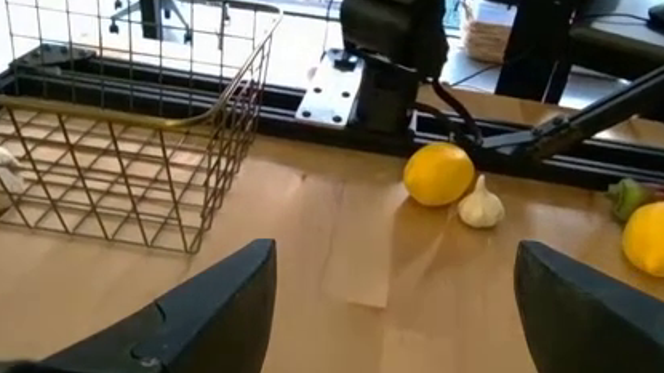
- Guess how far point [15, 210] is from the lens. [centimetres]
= 38.6
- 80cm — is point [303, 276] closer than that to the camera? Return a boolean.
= true
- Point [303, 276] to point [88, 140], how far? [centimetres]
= 24.7
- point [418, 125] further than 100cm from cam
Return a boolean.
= false
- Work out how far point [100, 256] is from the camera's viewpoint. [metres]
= 0.359
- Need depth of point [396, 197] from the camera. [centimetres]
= 44.3
